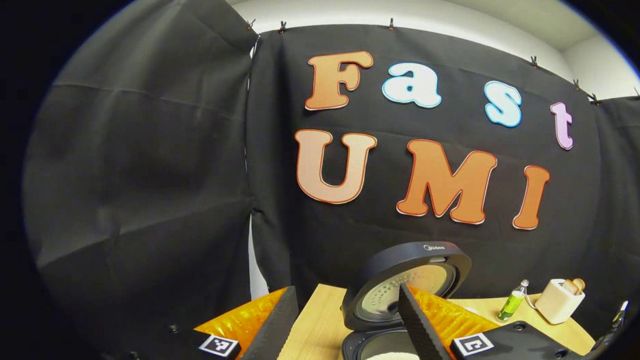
Find the depth of the spot at pixel (180, 247). Reply in plain English.
Answer: Its depth is about 22.3 inches.
By what amount is the spot at pixel (449, 49) deeper than the spot at pixel (427, 256)? Reply in plain English.
Answer: About 16.2 inches further away.
Is the spot at pixel (242, 98) further away from the camera than the spot at pixel (420, 233)? (yes/no)
Answer: Yes
